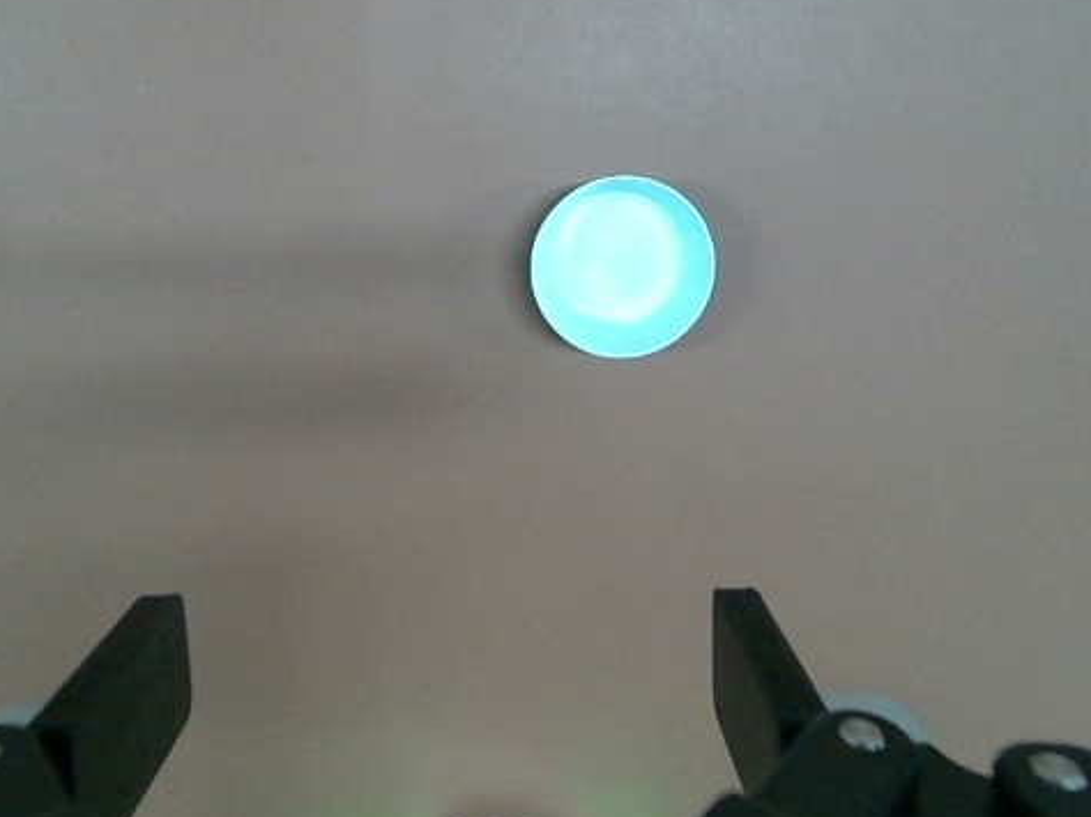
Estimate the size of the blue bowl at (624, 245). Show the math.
Actual size ~ 12.0 cm
Edge pixels: (532, 266), (714, 266)
Apparent size = 714 - 532 = 182 px
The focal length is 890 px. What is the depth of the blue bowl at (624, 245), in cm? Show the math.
Distance from the camera = focal length * actual size / apparent size = 890 * 12.0 / 182 = 58.7 cm
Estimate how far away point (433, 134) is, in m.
0.604
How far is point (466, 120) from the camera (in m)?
0.602
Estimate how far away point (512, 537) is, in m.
0.657
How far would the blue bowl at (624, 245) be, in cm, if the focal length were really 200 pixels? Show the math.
Distance from the camera = focal length * actual size / apparent size = 200 * 12.0 / 182 = 13.2 cm
